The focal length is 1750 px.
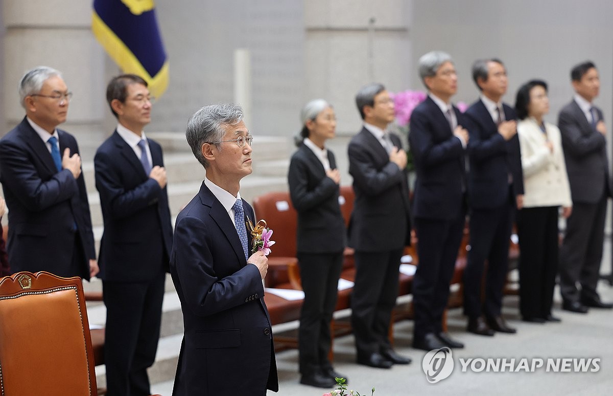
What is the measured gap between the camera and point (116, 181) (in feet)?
28.1

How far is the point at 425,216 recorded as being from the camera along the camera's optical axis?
11.3 meters

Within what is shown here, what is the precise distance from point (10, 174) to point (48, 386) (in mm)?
1936

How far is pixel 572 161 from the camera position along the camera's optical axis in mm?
13852

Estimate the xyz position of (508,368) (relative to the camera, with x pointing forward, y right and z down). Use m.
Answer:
(10.80, 1.25, 1.05)

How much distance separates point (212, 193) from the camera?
5.70 m

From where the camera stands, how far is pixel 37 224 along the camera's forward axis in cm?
820

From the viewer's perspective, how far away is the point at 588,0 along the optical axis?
63.4 ft

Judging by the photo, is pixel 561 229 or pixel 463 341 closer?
pixel 463 341

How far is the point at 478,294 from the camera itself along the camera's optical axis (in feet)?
41.4

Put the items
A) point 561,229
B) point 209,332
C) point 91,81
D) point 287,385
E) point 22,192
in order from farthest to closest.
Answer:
point 561,229 > point 91,81 > point 287,385 > point 22,192 > point 209,332

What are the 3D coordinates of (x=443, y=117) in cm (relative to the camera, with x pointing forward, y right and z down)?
(1132, 89, -52)

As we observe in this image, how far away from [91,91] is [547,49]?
21.1 feet

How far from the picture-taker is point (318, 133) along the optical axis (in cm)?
1007

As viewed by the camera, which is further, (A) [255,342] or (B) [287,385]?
(B) [287,385]

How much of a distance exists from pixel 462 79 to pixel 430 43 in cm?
58

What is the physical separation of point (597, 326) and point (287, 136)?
708 cm

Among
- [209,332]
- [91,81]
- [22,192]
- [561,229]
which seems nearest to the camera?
[209,332]

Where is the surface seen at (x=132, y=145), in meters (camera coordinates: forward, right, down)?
(8.72, -0.87, -0.26)

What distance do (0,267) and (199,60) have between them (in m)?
13.2

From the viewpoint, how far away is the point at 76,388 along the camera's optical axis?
21.2ft

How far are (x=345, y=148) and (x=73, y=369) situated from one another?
969 centimetres
